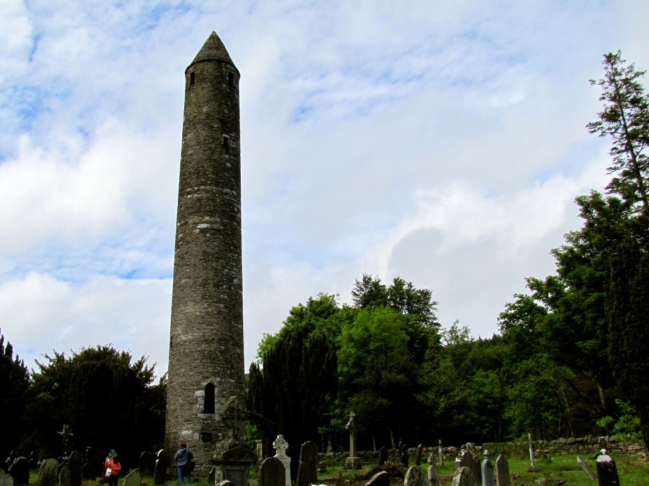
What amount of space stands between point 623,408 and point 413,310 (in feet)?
86.7

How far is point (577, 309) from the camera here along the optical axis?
81.4 ft

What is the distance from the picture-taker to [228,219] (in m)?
18.3

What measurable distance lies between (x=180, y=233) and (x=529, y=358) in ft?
74.4

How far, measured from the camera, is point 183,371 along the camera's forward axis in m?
16.4

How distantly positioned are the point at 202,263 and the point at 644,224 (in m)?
14.6

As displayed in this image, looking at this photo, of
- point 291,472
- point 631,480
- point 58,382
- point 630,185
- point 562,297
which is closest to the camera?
point 631,480

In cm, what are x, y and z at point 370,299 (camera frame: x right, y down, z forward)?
(381, 476, 4412)

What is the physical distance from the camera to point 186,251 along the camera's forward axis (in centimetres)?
1764

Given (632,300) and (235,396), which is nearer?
(632,300)

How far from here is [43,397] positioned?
21364 millimetres

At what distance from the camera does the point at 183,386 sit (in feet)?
53.3

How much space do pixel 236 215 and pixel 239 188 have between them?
3.90 ft

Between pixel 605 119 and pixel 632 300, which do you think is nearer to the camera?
pixel 632 300

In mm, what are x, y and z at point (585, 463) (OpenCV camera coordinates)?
(6395, 5415, 12888)

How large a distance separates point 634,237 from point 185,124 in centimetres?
1627

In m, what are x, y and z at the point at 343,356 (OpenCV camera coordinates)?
(1.18, 7.03, 32.47)

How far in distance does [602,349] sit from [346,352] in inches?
568

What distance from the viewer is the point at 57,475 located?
528 inches

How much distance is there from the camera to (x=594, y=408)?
26.8 m

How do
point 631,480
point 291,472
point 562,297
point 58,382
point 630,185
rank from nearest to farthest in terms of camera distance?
point 631,480 < point 291,472 < point 630,185 < point 58,382 < point 562,297

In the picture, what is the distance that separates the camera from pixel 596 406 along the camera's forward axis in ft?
90.8

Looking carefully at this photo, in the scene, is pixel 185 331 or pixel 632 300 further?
pixel 185 331
